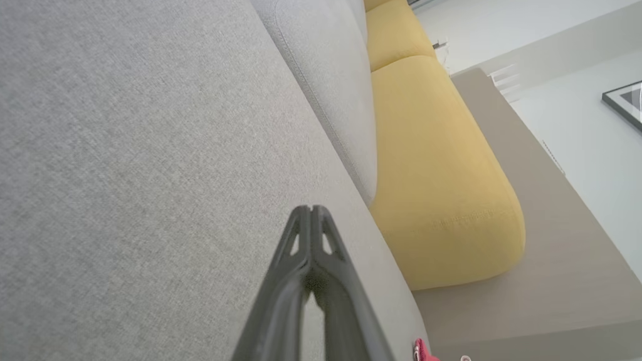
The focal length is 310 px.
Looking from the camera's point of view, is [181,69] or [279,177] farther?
[279,177]

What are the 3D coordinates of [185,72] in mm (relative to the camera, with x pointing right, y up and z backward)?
(-97, 78, -216)

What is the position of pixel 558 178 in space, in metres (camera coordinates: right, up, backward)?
(0.824, 0.005, -1.068)

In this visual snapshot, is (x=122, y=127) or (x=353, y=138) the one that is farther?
(x=353, y=138)

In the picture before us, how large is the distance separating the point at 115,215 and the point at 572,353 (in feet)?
3.836

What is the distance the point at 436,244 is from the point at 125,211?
79.3 cm

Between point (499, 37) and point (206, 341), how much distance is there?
235.5 centimetres

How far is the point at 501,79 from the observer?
1.850 metres

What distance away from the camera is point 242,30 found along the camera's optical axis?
0.324 m

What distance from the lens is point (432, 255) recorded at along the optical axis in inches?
33.07

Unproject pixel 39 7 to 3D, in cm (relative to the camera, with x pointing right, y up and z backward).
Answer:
(-13.6, 8.4, -13.8)

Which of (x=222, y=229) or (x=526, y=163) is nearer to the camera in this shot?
(x=222, y=229)

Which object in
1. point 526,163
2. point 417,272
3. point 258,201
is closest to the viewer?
point 258,201

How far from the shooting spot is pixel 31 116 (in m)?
0.124

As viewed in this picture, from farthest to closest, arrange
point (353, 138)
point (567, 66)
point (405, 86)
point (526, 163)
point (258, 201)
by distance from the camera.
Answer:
point (567, 66), point (405, 86), point (526, 163), point (353, 138), point (258, 201)

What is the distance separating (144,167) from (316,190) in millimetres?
209

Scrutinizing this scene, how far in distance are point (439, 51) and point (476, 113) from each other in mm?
886

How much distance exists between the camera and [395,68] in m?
1.549

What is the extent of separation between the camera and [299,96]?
0.429 meters

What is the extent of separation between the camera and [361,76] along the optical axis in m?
1.058

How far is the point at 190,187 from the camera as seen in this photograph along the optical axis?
0.190 metres

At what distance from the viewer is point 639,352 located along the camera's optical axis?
81.6 cm

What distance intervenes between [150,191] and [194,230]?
0.116 ft
